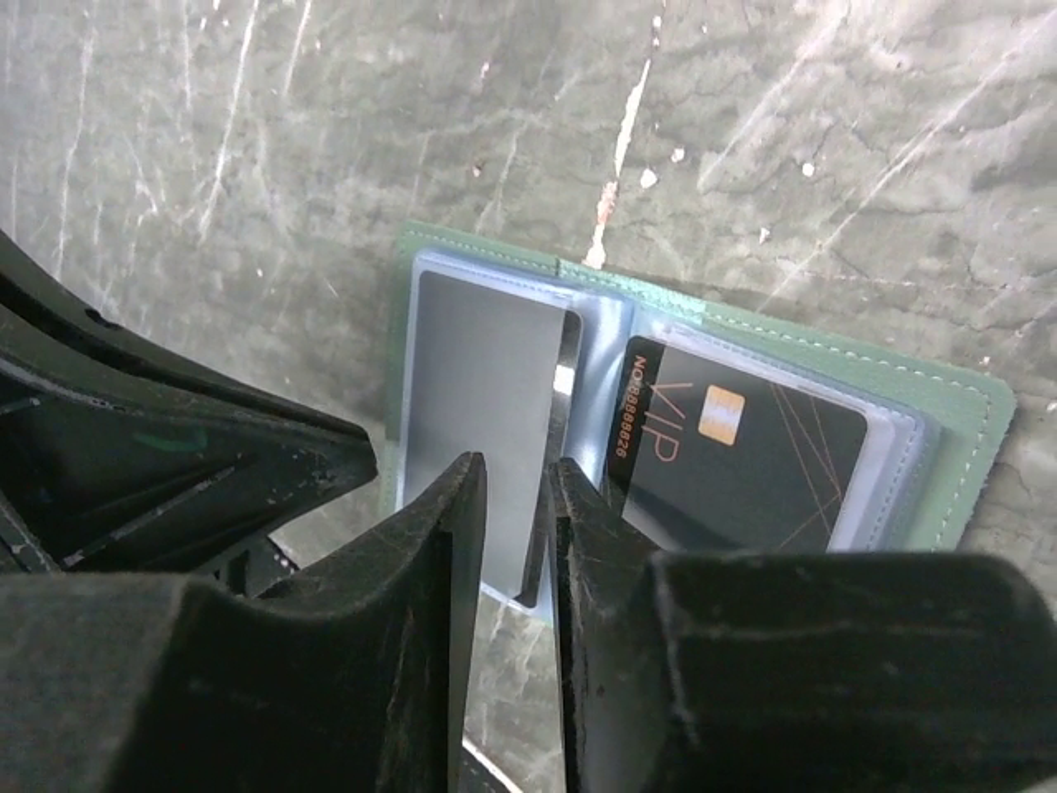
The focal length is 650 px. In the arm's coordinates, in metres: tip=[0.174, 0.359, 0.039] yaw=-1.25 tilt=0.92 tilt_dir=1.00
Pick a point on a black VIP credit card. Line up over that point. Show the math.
Black VIP credit card: at (724, 458)
Spot straight below the gripper: (576, 446)
Offset right in the image: about 0.040 m
Offset up in the image: about 0.007 m
Image right, in the arm's axes = (cos(yaw), sin(yaw)) = (cos(-1.25), sin(-1.25)) = (0.315, -0.949)
Image up, in the arm's axes = (-sin(yaw), cos(yaw)) = (0.949, 0.315)
Move = offset right * image right + offset up * image up = 0.040 * (0.315, -0.949) + 0.007 * (0.949, 0.315) = (0.019, -0.036) m
New position = tip + move = (0.174, 0.359) + (0.019, -0.036) = (0.193, 0.323) m
Distance to move = sqrt(0.019^2 + (-0.036)^2) = 0.041 m
Already lined up (within 0.02 m)? 0.041 >= 0.02, so no
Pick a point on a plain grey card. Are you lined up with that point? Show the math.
Plain grey card: at (489, 354)
Spot straight below the gripper: (576, 446)
Offset right in the image: about -0.031 m
Offset up in the image: about 0.021 m
Image right, in the arm's axes = (cos(yaw), sin(yaw)) = (cos(-1.25), sin(-1.25)) = (0.315, -0.949)
Image up, in the arm's axes = (-sin(yaw), cos(yaw)) = (0.949, 0.315)
Move = offset right * image right + offset up * image up = -0.031 * (0.315, -0.949) + 0.021 * (0.949, 0.315) = (0.010, 0.036) m
New position = tip + move = (0.174, 0.359) + (0.010, 0.036) = (0.184, 0.395) m
Distance to move = sqrt(0.010^2 + 0.036^2) = 0.037 m
Lined up (within 0.02 m)? 0.037 >= 0.02, so no
